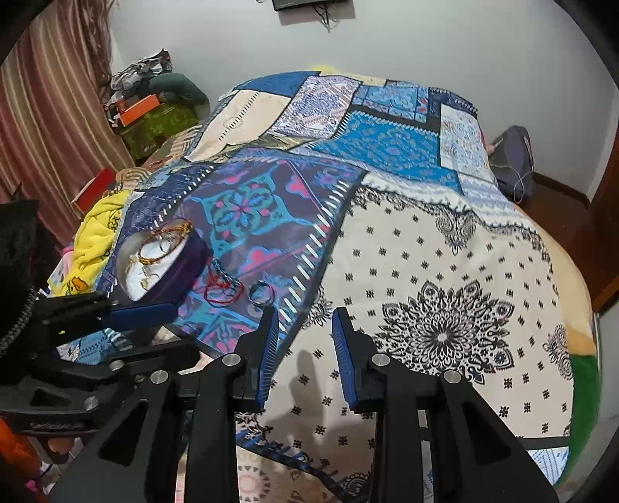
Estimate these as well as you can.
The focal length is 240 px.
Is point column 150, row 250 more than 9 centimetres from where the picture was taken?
yes
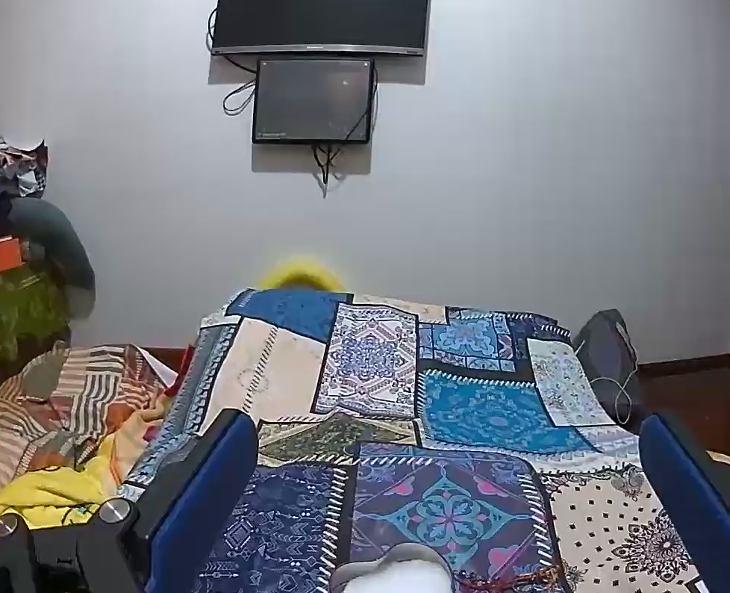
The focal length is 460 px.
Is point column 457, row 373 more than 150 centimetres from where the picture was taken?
no
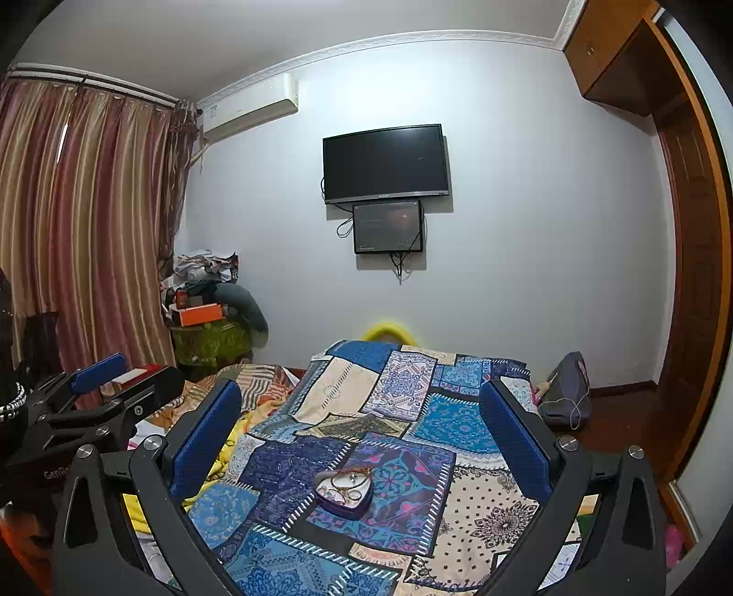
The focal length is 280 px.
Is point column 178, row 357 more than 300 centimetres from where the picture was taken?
no
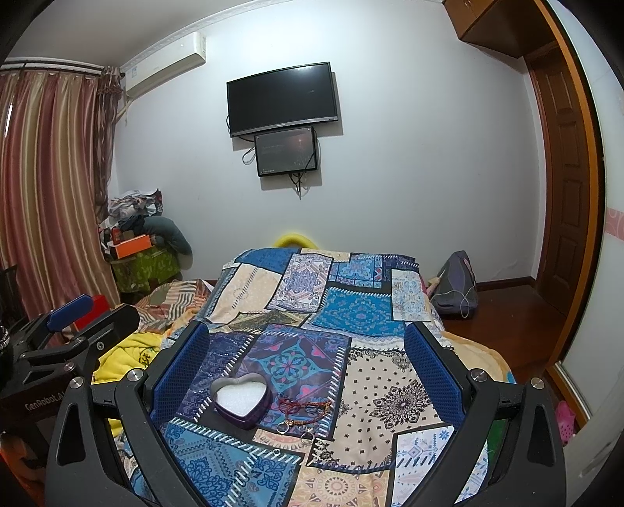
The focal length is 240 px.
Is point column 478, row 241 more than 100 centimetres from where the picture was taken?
yes
